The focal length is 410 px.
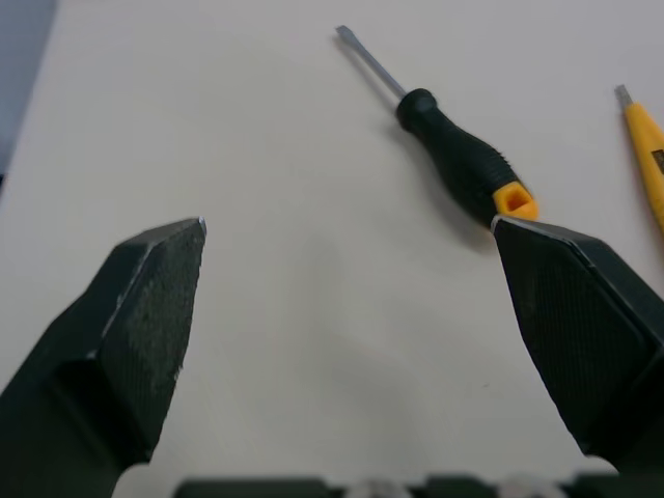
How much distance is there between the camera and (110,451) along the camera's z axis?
2.51 inches

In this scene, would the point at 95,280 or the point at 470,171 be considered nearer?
the point at 95,280

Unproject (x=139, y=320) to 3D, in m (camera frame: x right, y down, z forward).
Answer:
(-0.030, 0.011, 0.063)

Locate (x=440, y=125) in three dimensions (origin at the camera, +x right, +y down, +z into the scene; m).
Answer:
(0.055, -0.062, 0.204)

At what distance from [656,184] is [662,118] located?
4.9 cm

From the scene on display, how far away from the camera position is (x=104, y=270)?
6.5cm

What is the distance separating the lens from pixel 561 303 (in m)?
0.071

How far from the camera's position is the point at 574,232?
74mm

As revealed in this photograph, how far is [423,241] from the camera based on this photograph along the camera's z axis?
0.624 feet

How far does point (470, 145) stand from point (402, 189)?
3.9 cm

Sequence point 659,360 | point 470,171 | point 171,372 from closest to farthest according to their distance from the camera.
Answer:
point 659,360
point 171,372
point 470,171

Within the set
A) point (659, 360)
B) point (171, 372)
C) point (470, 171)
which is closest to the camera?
point (659, 360)

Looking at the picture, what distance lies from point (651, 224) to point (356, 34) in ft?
0.640

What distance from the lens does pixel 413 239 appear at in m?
0.191

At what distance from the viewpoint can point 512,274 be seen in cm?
9.0

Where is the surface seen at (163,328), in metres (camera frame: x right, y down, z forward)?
(-0.029, 0.014, 0.071)

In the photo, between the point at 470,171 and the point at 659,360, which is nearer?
the point at 659,360

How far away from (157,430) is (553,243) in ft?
0.254

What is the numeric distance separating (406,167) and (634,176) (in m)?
0.111

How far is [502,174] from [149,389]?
0.166m

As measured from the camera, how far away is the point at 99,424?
61 mm

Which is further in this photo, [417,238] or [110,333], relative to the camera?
[417,238]

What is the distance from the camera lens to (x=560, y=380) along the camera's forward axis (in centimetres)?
7.3
